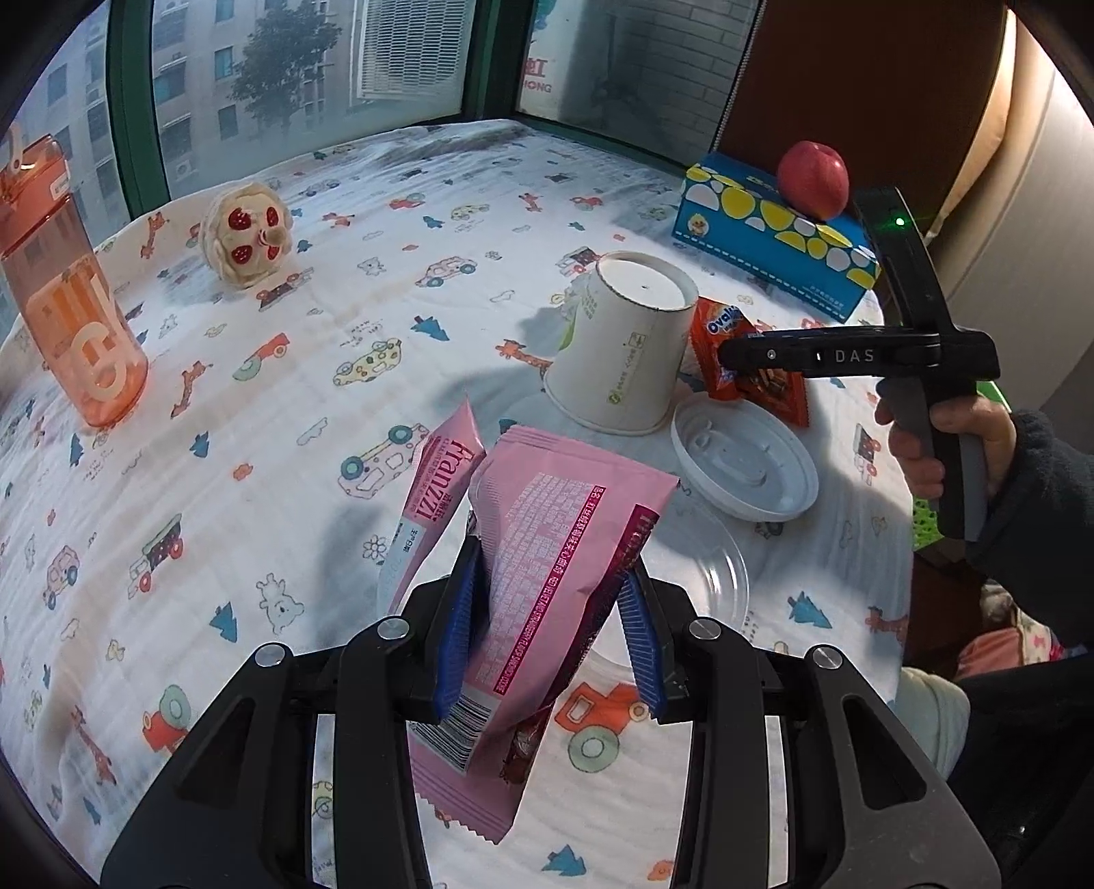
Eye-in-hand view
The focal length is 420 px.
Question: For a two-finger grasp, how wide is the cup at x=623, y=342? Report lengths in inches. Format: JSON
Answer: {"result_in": 2.4}

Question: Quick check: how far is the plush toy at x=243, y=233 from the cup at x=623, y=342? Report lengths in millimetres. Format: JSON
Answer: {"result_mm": 293}

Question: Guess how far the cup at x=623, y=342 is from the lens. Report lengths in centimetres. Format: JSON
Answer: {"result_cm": 19.2}

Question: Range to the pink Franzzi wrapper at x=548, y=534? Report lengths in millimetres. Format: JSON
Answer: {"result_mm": 103}

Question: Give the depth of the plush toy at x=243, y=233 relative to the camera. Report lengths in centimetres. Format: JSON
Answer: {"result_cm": 22.9}

